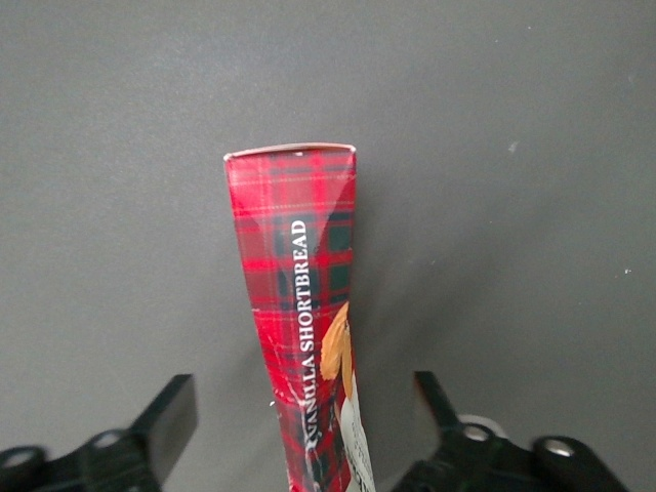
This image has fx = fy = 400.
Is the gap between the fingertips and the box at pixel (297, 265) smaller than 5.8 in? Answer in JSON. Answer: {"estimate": true}
